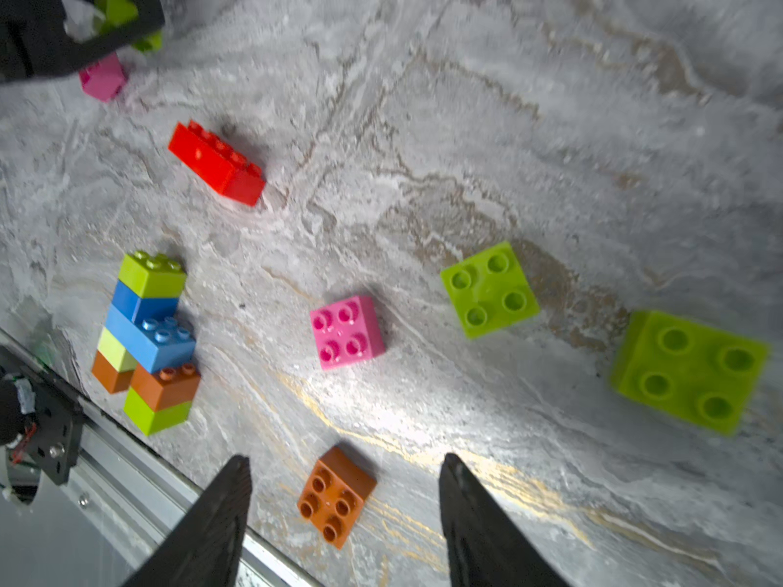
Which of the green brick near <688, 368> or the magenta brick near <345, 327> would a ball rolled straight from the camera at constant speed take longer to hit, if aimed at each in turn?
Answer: The magenta brick
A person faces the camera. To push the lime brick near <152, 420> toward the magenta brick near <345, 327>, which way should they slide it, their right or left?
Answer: Left
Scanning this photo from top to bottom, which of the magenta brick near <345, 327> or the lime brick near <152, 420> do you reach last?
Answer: The lime brick
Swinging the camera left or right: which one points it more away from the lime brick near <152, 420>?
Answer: Right
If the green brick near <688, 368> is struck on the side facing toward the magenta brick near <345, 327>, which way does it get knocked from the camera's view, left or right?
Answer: Right
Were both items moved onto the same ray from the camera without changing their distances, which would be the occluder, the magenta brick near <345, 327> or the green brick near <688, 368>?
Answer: The green brick
